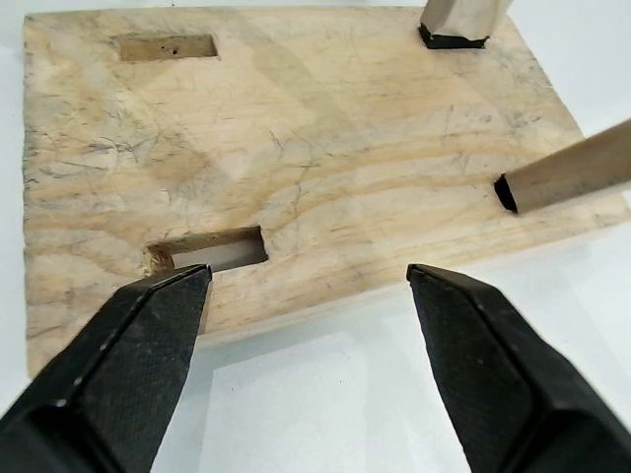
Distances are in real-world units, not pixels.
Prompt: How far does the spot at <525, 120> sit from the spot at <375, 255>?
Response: 0.12 m.

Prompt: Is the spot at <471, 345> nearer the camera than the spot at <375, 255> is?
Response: Yes.

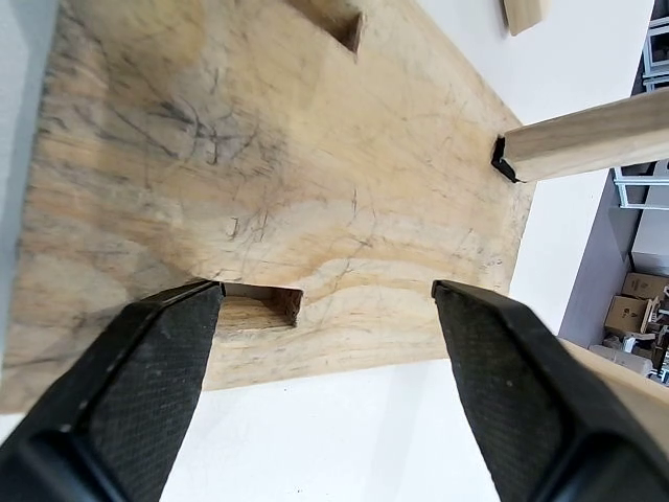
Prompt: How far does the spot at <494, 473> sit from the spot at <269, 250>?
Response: 0.08 m.

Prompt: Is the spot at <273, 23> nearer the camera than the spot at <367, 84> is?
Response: Yes.

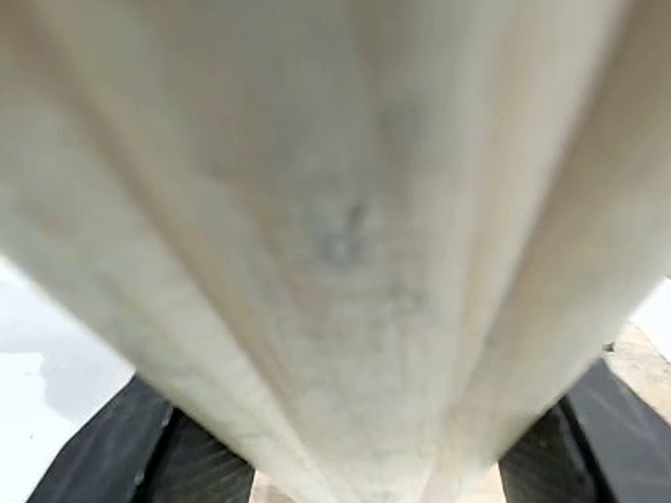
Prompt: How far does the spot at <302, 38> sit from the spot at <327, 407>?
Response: 0.04 m.

